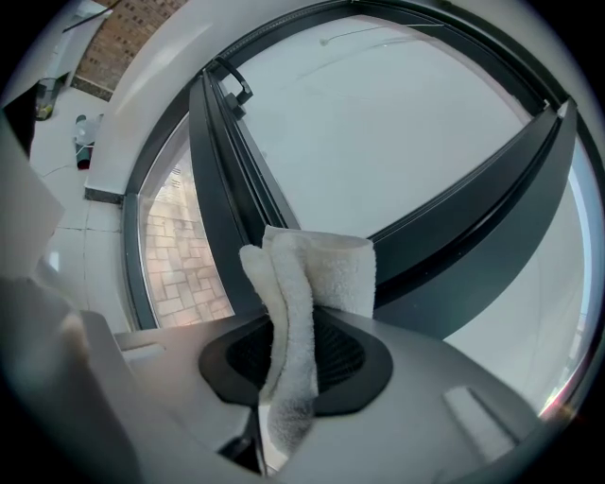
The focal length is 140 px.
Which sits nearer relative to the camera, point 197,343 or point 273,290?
point 197,343

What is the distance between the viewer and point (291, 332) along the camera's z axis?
8.7 cm

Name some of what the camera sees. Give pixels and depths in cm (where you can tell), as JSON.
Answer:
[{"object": "cloth", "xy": [302, 313], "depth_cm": 8.9}, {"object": "dark frame bars", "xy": [232, 199]}]

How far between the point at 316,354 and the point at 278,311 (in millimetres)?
48

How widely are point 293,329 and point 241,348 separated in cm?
3.7

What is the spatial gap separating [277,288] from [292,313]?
0.063ft

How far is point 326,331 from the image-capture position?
0.272ft

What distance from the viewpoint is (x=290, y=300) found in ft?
0.292

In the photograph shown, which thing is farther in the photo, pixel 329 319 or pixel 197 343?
pixel 329 319

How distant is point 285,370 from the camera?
80 mm

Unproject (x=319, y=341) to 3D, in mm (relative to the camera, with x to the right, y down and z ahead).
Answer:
(11, 74, 90)

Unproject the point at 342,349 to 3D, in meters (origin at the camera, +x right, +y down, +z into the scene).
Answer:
(0.022, 0.062, 0.067)

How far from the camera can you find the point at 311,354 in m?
0.088

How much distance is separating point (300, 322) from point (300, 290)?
0.023m

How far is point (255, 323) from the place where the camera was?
76mm

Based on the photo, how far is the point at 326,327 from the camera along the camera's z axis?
8.3 cm

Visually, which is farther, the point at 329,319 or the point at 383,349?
the point at 329,319

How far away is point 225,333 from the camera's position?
60 millimetres
